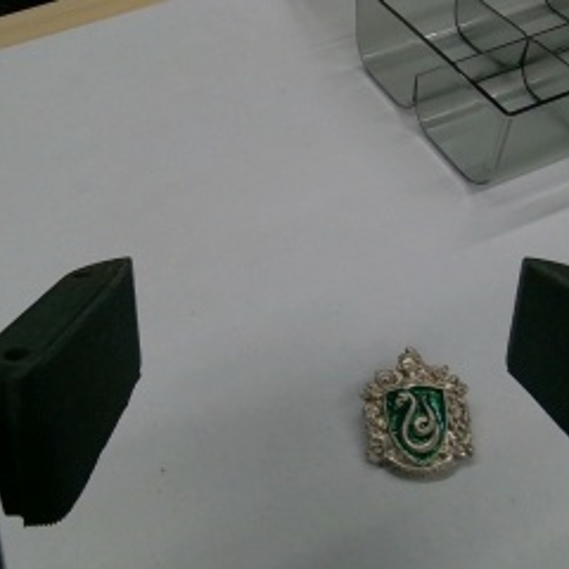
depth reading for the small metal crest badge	16.4cm.
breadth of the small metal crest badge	3.2cm.
